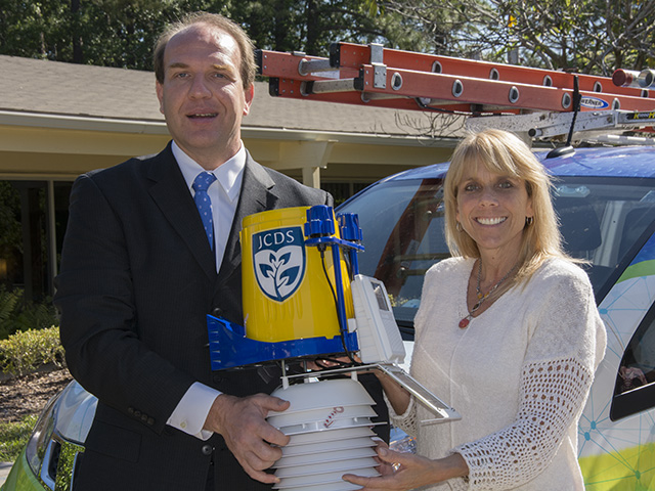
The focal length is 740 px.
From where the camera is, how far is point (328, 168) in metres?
14.9

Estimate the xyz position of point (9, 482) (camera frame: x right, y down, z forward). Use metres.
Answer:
(-1.34, 1.00, 3.14)

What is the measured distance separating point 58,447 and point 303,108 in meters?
10.2

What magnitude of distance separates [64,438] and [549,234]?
1902 millimetres

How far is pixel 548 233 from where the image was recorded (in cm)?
222

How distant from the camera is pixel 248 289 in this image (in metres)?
1.90

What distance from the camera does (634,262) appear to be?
2668 mm

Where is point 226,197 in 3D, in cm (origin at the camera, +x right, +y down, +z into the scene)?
(-31, -15, 228)

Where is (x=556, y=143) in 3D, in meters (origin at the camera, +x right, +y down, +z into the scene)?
(1.49, -0.66, 4.84)

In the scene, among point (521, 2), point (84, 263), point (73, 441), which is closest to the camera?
point (84, 263)

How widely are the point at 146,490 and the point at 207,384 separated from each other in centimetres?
32

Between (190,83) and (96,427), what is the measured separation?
102cm

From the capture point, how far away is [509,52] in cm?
1241

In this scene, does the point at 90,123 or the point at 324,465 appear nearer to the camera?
the point at 324,465

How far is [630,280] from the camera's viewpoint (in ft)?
8.58

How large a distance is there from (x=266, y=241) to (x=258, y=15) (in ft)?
80.5

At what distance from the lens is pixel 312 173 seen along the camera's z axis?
11.3 meters

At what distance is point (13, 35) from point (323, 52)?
1048 cm

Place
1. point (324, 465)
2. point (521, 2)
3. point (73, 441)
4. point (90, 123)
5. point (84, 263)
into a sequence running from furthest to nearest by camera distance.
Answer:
point (521, 2)
point (90, 123)
point (73, 441)
point (84, 263)
point (324, 465)

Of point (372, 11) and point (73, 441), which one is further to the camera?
point (372, 11)

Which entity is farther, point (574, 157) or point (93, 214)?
point (574, 157)

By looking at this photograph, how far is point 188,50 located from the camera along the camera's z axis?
2.19m

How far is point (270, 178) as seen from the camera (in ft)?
7.80
